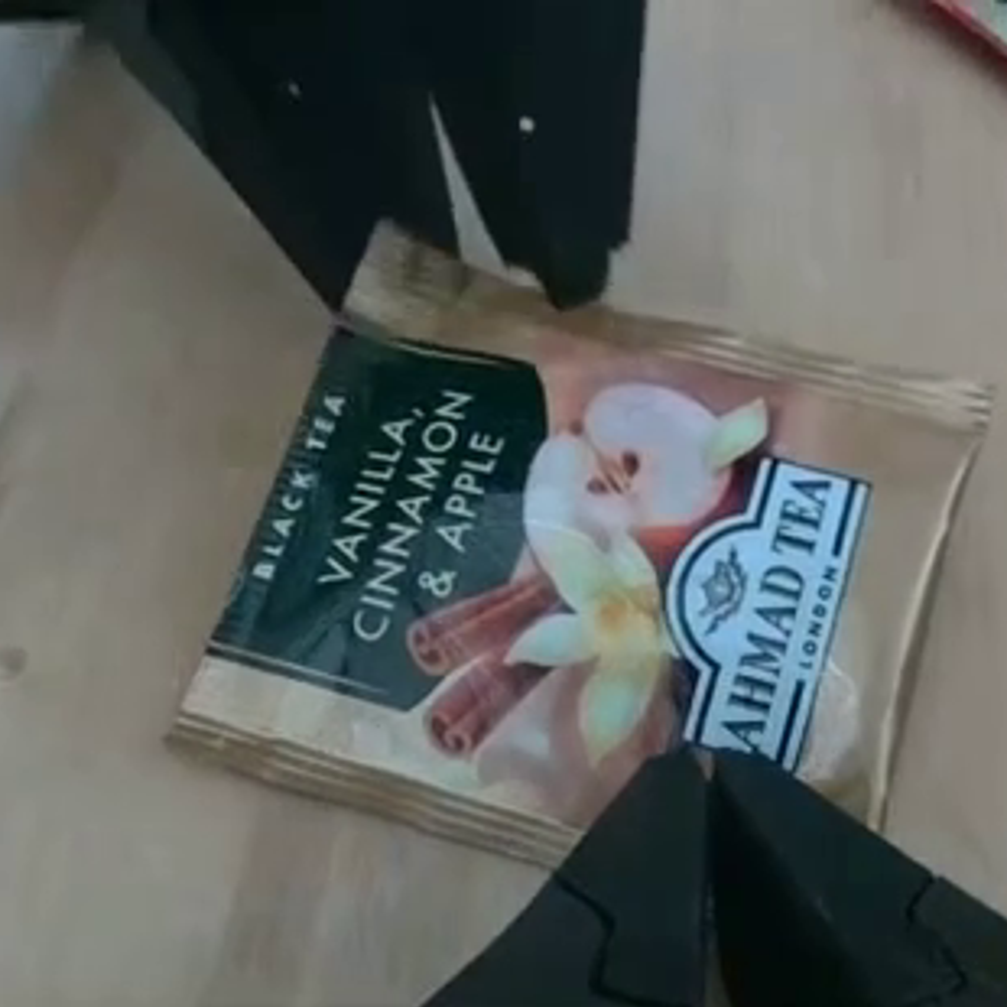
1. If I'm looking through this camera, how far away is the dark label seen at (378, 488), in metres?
The dark label seen at (378, 488) has a depth from the camera of 0.125 metres.
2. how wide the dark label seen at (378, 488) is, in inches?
The breadth of the dark label seen at (378, 488) is about 1.2 inches.
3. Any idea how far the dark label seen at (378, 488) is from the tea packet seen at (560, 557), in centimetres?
As the crow flies, the dark label seen at (378, 488) to the tea packet seen at (560, 557) is 2.4 centimetres.
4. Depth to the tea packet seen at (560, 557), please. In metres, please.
The estimated depth of the tea packet seen at (560, 557) from the camera is 0.121 metres.
